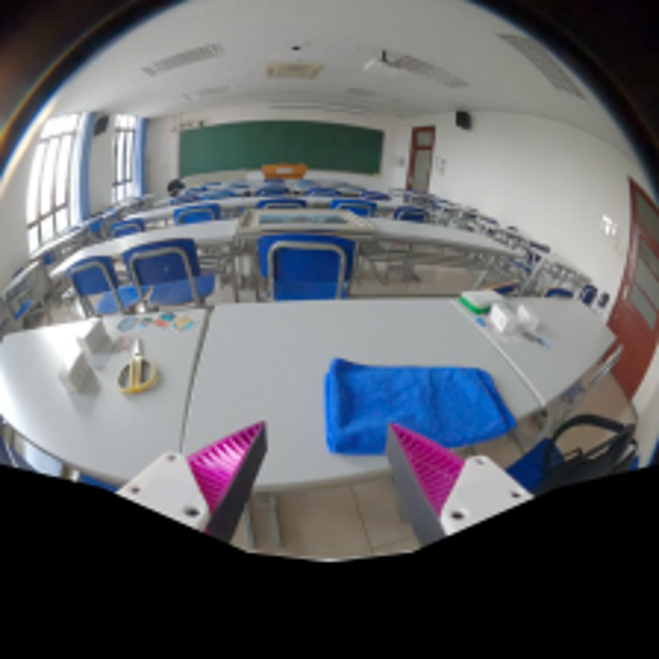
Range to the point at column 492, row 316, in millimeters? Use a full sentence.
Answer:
The camera sees the point at column 492, row 316 at a depth of 584 millimeters.
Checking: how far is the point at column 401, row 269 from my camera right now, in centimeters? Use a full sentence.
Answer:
Relative to the camera, the point at column 401, row 269 sits at a depth of 284.3 centimeters.
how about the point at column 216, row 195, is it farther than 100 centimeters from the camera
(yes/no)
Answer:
Yes
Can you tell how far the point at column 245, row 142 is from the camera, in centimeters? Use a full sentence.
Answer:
The point at column 245, row 142 has a depth from the camera of 500.8 centimeters.
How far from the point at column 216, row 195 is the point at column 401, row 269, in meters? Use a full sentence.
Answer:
The vector from the point at column 401, row 269 to the point at column 216, row 195 has a length of 2.299 meters.
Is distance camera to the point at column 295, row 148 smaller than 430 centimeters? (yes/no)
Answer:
No
